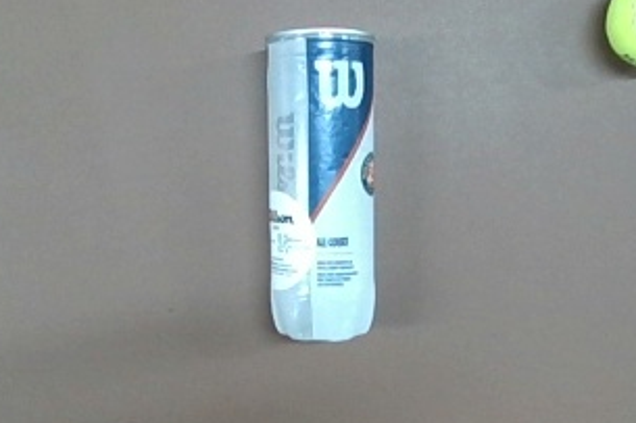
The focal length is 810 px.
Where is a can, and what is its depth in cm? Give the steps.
Pixel: (320, 67)
Edge pixels: (321, 28), (321, 340)
Apparent size = 340 - 28 = 312 px
Actual size ≈ 20.9 cm
Depth = focal length × actual size / apparent size = 810 × 20.9 / 312 = 54.3 cm
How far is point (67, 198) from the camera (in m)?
0.613
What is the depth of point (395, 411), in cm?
64.8
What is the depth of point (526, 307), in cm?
63.2
